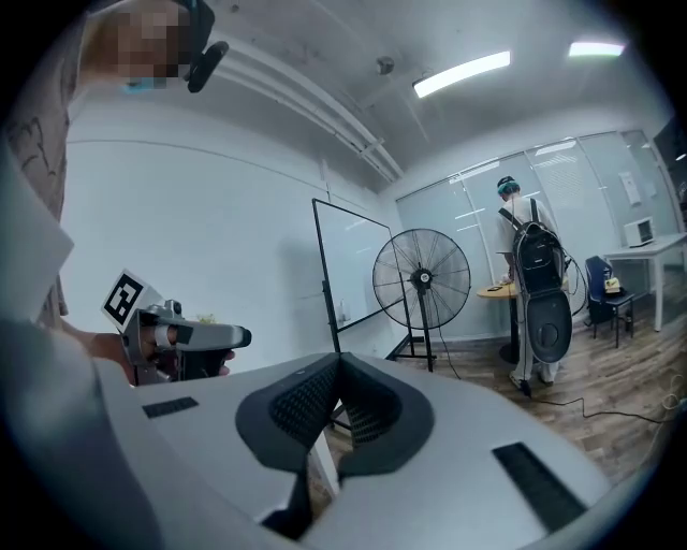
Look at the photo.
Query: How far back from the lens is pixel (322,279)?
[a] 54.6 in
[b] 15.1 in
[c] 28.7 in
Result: a
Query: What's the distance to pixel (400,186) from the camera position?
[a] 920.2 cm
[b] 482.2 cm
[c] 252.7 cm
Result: c
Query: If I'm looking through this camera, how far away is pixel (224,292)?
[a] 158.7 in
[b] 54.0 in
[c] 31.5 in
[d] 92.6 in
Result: c
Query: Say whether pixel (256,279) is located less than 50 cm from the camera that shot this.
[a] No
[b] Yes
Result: a
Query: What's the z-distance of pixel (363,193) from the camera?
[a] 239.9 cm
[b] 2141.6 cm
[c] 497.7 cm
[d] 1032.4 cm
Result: a
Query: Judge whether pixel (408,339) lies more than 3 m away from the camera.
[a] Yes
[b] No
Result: b
